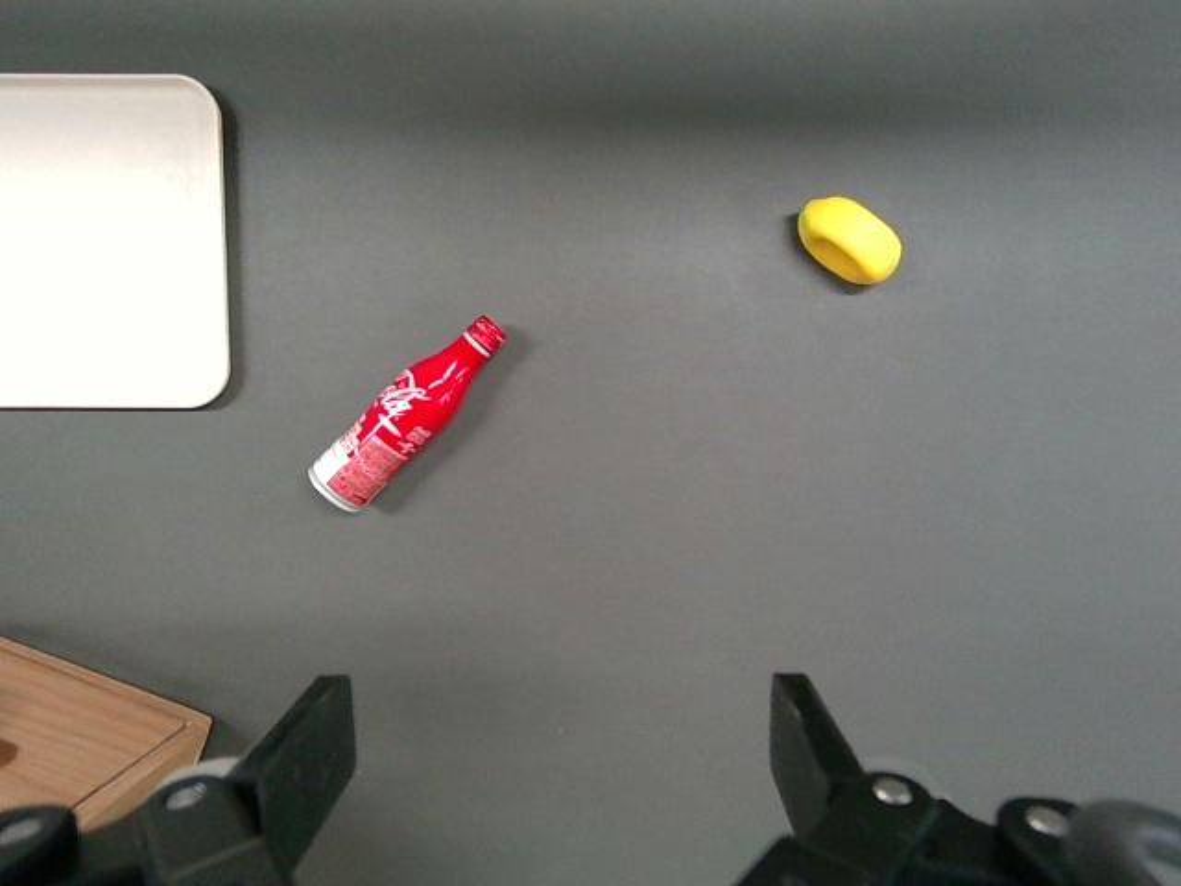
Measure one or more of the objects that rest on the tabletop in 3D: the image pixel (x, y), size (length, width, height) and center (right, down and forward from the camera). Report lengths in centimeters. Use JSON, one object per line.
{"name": "yellow lemon", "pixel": [849, 240], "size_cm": [8.2, 4.8, 5.2], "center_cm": [20.2, -15.9, 56.5]}

